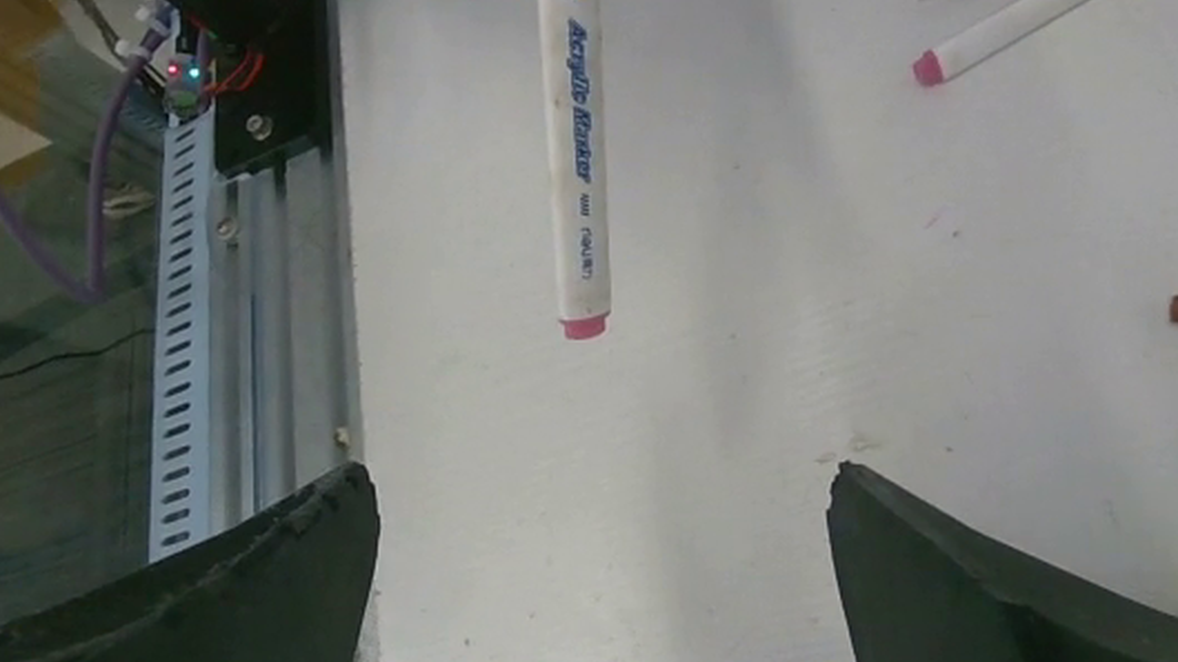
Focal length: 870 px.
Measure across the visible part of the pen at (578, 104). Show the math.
Real size ~ 1.1 cm
Edge pixels: (548, 105), (601, 104)
Size in pixels = sqrt((601 - 548)**2 + (105 - 104)**2) = 53 px
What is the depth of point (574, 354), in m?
0.35
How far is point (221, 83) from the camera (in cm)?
47.1
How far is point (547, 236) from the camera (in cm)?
37.0
